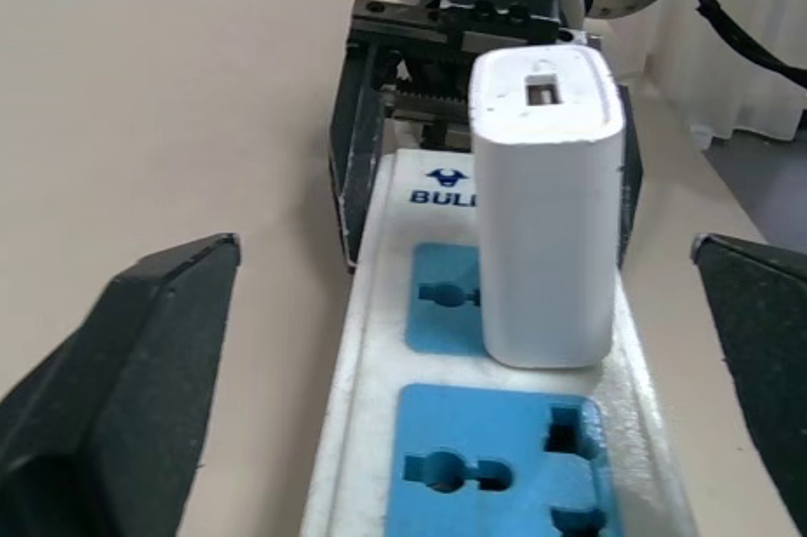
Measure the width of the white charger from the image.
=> About 0.021 m
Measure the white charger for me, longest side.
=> About 0.056 m
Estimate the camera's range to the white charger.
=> About 0.102 m
